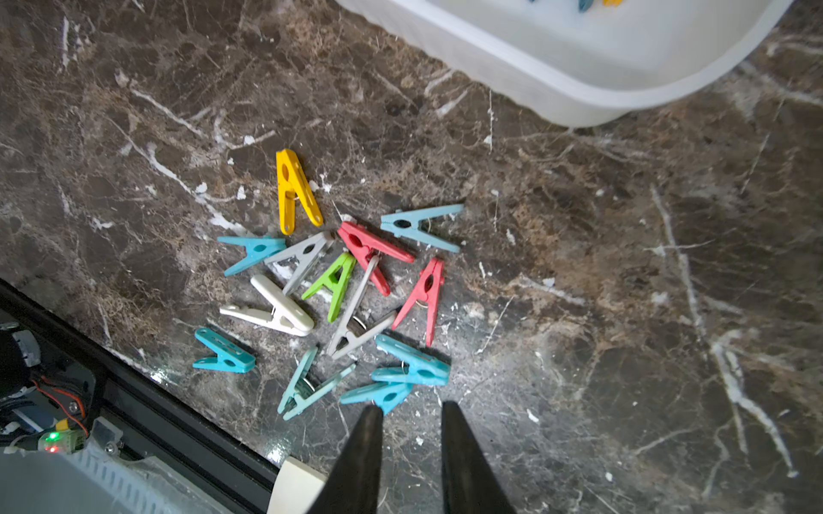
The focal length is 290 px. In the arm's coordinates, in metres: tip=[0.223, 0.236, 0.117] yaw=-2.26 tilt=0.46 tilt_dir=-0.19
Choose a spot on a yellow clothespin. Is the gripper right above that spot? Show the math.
Yellow clothespin: at (292, 184)
Spot straight below the gripper: (448, 322)
Offset right in the picture ≈ -0.110 m
Offset up in the picture ≈ 0.089 m
Picture right, in the arm's axes = (cos(yaw), sin(yaw)) = (cos(-2.26), sin(-2.26)) = (-0.636, -0.772)
Picture up, in the arm's axes = (-sin(yaw), cos(yaw)) = (0.772, -0.636)
Move = offset right * picture right + offset up * picture up = -0.110 * (-0.636, -0.772) + 0.089 * (0.772, -0.636) = (0.139, 0.028) m
Target = tip + move = (0.223, 0.236) + (0.139, 0.028) = (0.362, 0.264) m
Length of the move = sqrt(0.139^2 + 0.028^2) = 0.142 m
Lined up (within 0.02 m)? 0.142 >= 0.02, so no
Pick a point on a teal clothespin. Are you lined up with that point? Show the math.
Teal clothespin: at (261, 247)
Spot straight below the gripper: (448, 322)
Offset right in the picture ≈ -0.143 m
Offset up in the picture ≈ 0.047 m
Picture right, in the arm's axes = (cos(yaw), sin(yaw)) = (cos(-2.26), sin(-2.26)) = (-0.636, -0.772)
Picture up, in the arm's axes = (-sin(yaw), cos(yaw)) = (0.772, -0.636)
Move = offset right * picture right + offset up * picture up = -0.143 * (-0.636, -0.772) + 0.047 * (0.772, -0.636) = (0.127, 0.081) m
Target = tip + move = (0.223, 0.236) + (0.127, 0.081) = (0.350, 0.317) m
Length of the move = sqrt(0.127^2 + 0.081^2) = 0.151 m
Lined up (within 0.02 m)? 0.151 >= 0.02, so no
